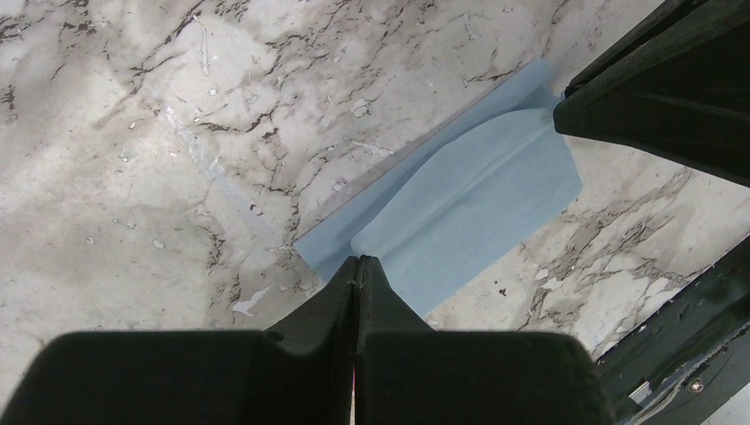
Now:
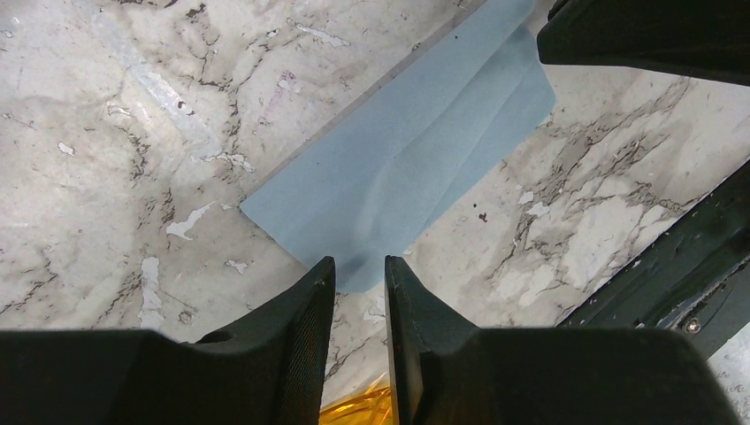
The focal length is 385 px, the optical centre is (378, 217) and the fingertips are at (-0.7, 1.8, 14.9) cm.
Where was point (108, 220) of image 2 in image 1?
[186, 300]
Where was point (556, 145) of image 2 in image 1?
[570, 229]
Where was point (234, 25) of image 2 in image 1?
[300, 143]
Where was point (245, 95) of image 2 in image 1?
[305, 198]
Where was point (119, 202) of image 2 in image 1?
[196, 286]
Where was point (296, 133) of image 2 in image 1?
[345, 226]
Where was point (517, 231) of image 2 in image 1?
[533, 303]
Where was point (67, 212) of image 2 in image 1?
[154, 295]
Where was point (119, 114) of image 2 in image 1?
[203, 216]
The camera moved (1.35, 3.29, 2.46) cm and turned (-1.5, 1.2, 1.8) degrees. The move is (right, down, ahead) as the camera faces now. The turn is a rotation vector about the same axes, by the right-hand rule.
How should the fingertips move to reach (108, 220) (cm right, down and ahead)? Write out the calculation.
In image 1: (186, 300)
Lens distortion: small
With the camera's turn undone = (186, 300) rotated by (1.5, -1.2, -1.8) degrees = (179, 296)
Disparity in y = 296 - 220 = 76 px
Pixels from centre = 296 - 217 = 79 px
Depth = (focal length * move down - pixels from centre * move ahead) / disparity = (385 * 3.29 - 79 * 2.46) / 76 = (1266.65 - 194.34) / 76 = 1072.31 / 76 = 14.1 cm
Right of the camera = (x - centre x) * depth / focal length = (108 - 378) * 14.1 / 385 = -9.9 cm
Down from the camera = (y - centre y) * depth / focal length = (220 - 217) * 14.1 / 385 = 0.1 cm
Offset = (right, down, depth) - fingertips = (-9.9, 0.1, 14.1) - (-0.7, 1.8, 14.9) = (-9.2, -1.7, -0.8) cm
Between the fingers? no
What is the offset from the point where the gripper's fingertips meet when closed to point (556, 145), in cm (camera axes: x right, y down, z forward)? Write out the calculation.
In image 1: (570, 229)
Lens distortion: small
With the camera's turn undone = (570, 229) rotated by (1.5, -1.2, -1.8) degrees = (560, 213)
Disparity in y = 213 - 145 = 68 px
Pixels from centre = 213 - 217 = -4 px
Depth = (focal length * move down - pixels from centre * move ahead) / disparity = (385 * 3.29 - (-4) * 2.46) / 68 = (1266.65 - (-9.84)) / 68 = 1276.49 / 68 = 18.8 cm
Right of the camera = (x - centre x) * depth / focal length = (556 - 378) * 18.8 / 385 = 8.7 cm
Down from the camera = (y - centre y) * depth / focal length = (145 - 217) * 18.8 / 385 = -3.5 cm
Offset = (right, down, depth) - fingertips = (8.7, -3.5, 18.8) - (-0.7, 1.8, 14.9) = (9.4, -5.3, 3.9) cm
Between the fingers? no
